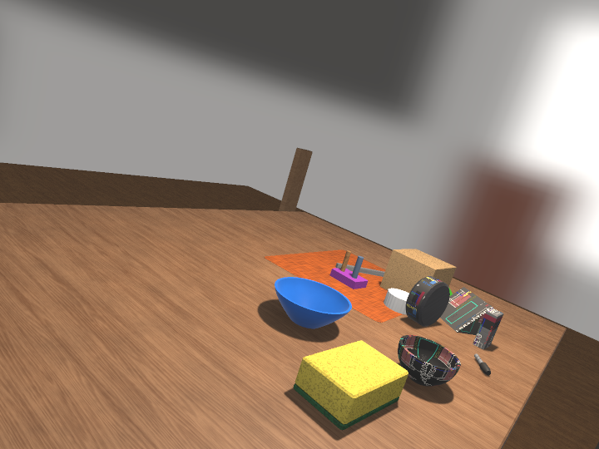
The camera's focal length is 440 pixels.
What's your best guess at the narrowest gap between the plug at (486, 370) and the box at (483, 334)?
0.05 m.
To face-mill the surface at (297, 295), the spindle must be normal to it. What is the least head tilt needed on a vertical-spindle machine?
49 degrees.
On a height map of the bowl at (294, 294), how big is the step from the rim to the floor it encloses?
0.04 m.
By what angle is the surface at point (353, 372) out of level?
0 degrees.
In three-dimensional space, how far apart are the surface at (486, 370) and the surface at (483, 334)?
0.11 m.
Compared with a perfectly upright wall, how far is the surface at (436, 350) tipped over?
9 degrees.
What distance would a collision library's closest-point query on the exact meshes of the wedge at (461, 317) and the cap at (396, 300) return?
0.06 m.
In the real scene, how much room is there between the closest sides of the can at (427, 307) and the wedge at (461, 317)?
0.04 m.
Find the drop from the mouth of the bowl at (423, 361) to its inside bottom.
0.04 m.
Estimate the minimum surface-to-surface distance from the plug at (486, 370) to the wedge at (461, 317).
0.09 m.
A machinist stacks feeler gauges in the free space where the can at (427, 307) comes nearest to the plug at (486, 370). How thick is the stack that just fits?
0.09 m.
